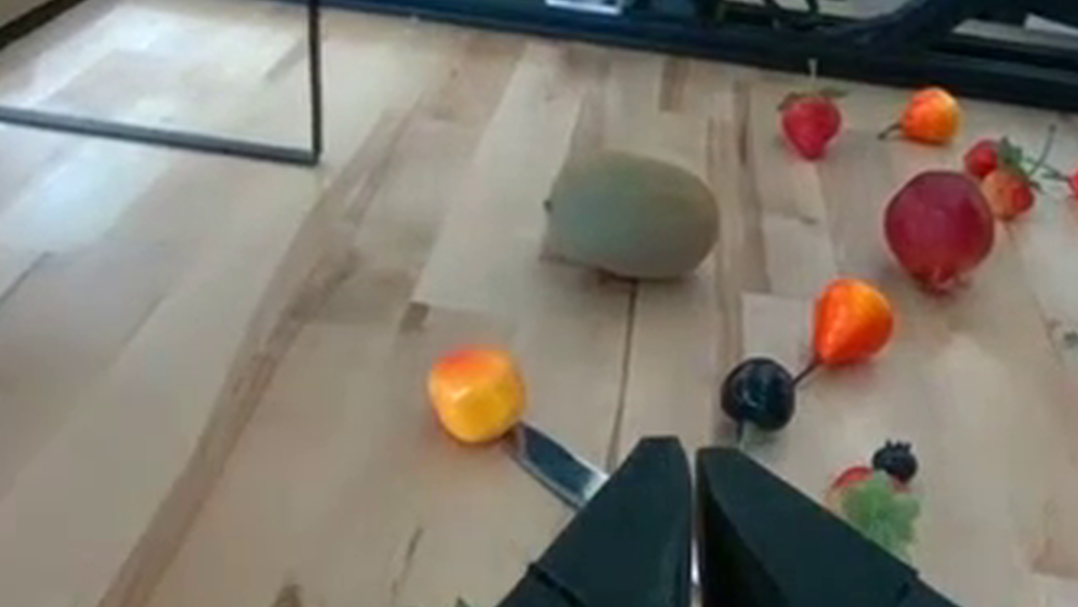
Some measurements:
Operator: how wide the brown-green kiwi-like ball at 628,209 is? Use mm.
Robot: 71
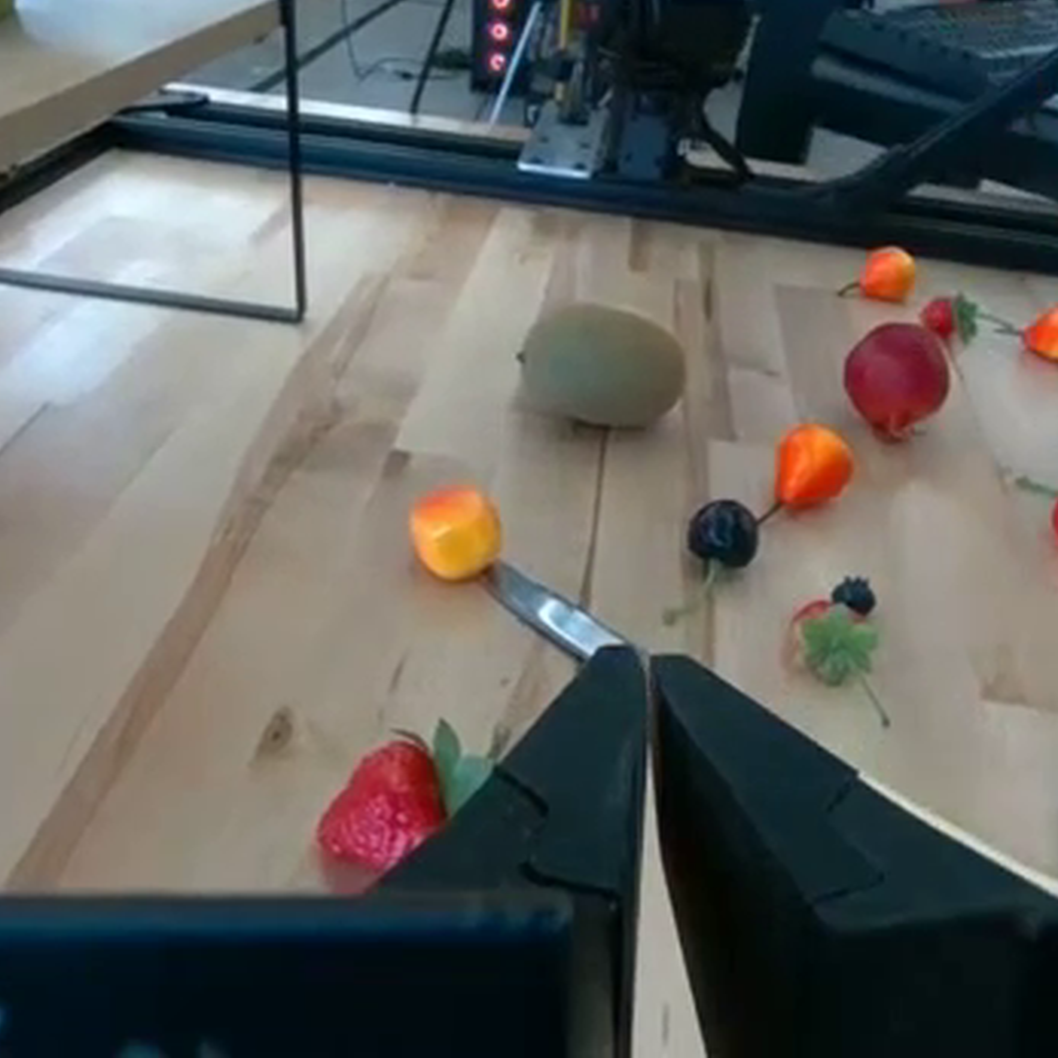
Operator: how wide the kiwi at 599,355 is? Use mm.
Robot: 70
